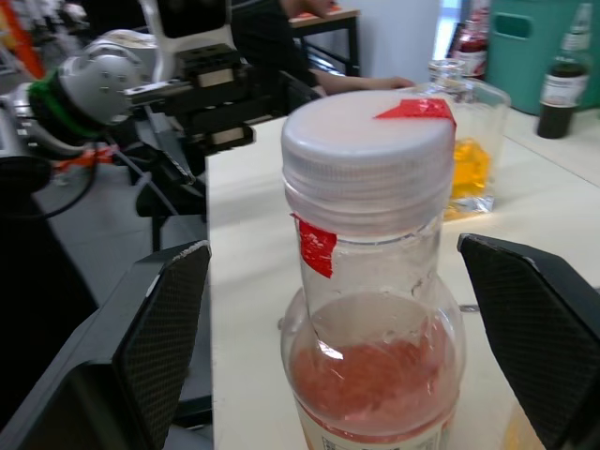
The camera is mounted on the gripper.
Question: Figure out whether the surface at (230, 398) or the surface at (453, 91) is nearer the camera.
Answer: That's the surface at (230, 398).

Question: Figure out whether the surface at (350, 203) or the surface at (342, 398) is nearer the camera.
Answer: That's the surface at (350, 203).

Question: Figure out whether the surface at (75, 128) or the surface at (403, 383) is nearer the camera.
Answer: That's the surface at (403, 383).

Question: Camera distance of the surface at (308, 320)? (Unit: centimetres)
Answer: It's roughly 11.8 centimetres from the lens.

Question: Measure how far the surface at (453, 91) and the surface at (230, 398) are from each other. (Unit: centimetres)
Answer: Close to 29.3 centimetres.

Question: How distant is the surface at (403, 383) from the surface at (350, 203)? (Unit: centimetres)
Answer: I'd say 7.1 centimetres.

